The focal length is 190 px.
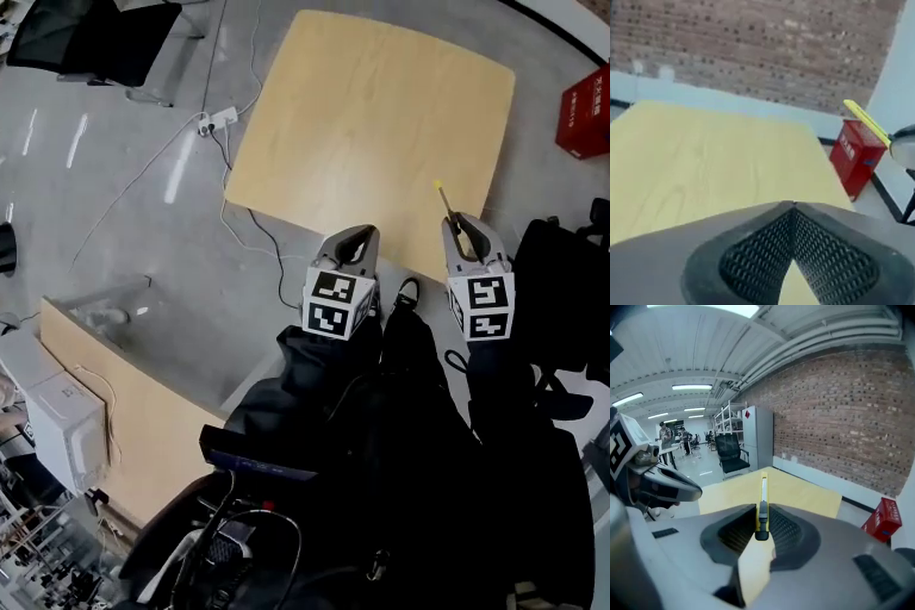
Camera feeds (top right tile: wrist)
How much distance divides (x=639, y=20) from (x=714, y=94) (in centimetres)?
92.1

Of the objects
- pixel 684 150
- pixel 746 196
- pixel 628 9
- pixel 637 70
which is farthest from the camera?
pixel 637 70

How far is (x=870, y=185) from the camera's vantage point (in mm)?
1704

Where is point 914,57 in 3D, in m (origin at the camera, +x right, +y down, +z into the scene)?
(1.182, -0.697, 1.116)

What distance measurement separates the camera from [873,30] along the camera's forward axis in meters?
1.299

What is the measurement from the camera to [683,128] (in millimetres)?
498

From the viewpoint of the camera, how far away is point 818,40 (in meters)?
1.386

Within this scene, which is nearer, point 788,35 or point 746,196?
point 746,196

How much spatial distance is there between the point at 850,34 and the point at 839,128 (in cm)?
95.1

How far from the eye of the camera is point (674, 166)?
386 millimetres

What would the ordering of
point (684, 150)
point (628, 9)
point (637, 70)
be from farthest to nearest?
1. point (637, 70)
2. point (628, 9)
3. point (684, 150)

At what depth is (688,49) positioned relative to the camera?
1.436 m

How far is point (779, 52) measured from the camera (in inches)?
57.35

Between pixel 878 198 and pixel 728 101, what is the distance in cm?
160.8

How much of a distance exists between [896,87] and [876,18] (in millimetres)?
639

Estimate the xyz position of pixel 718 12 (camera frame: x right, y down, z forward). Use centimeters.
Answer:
(-37.2, -106.1, 125.7)

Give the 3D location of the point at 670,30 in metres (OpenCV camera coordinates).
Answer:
(-0.791, -0.949, 1.334)

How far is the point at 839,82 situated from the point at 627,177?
173.0 cm

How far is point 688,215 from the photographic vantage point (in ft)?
1.015

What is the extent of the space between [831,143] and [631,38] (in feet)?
7.107

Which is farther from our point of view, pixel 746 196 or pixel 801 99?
pixel 801 99

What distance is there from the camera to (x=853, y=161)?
117.7cm
